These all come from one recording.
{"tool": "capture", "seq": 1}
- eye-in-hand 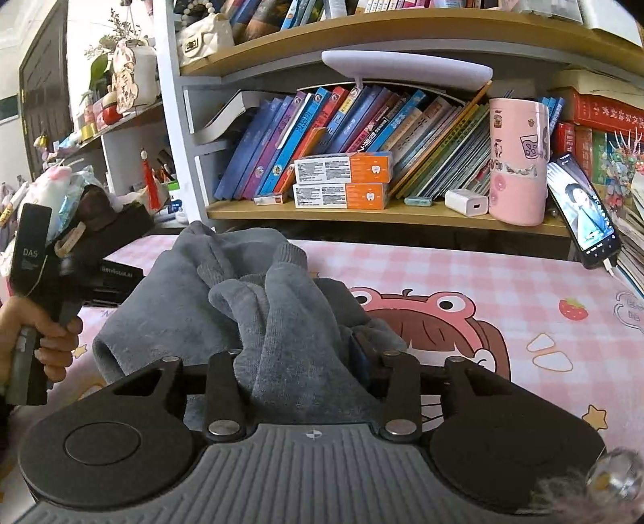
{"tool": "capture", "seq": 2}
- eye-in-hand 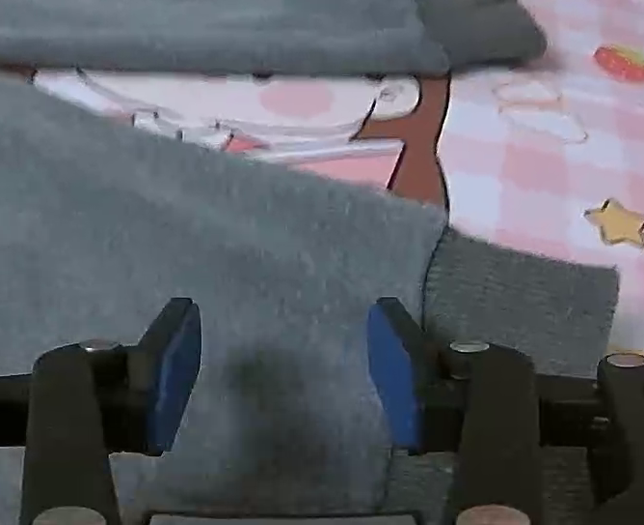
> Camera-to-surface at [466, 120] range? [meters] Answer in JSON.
{"estimate_m": 0.286}
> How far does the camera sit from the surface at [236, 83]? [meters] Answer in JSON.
{"estimate_m": 0.289}
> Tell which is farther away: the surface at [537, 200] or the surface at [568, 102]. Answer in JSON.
{"estimate": "surface at [568, 102]"}
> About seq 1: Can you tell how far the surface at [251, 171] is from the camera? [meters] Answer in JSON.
{"estimate_m": 0.548}
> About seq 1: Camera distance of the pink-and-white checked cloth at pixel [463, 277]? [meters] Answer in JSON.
{"estimate_m": 0.306}
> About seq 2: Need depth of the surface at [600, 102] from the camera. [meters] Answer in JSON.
{"estimate_m": 0.308}
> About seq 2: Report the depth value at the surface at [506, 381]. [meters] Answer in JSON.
{"estimate_m": 0.088}
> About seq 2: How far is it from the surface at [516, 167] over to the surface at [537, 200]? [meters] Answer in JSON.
{"estimate_m": 0.020}
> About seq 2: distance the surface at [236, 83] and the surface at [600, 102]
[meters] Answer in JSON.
{"estimate_m": 0.166}
